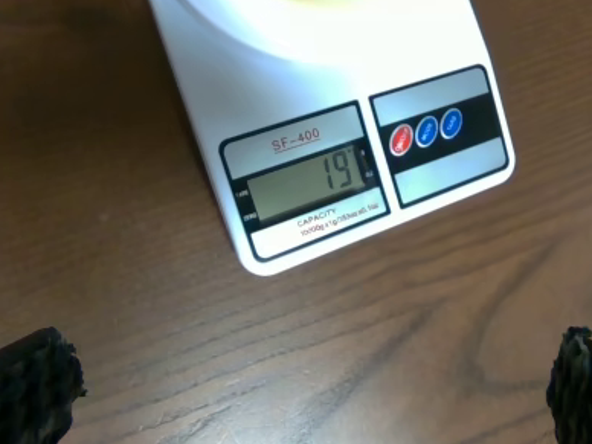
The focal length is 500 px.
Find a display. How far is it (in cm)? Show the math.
Position in the image: (322, 176)
Opposite edges: (254, 200), (359, 165)
Size in pixels = √((359 − 254)² + (200 − 165)²) = 111 px
Actual size ≈ 5.1 cm
Depth = focal length × actual size ÷ size in pixels = 500 × 5.1 ÷ 111 = 23.0 cm
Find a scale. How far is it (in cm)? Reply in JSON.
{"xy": [342, 98], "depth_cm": 22.6}
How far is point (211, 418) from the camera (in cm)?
21.8
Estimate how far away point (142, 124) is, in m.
0.221
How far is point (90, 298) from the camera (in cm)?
20.8
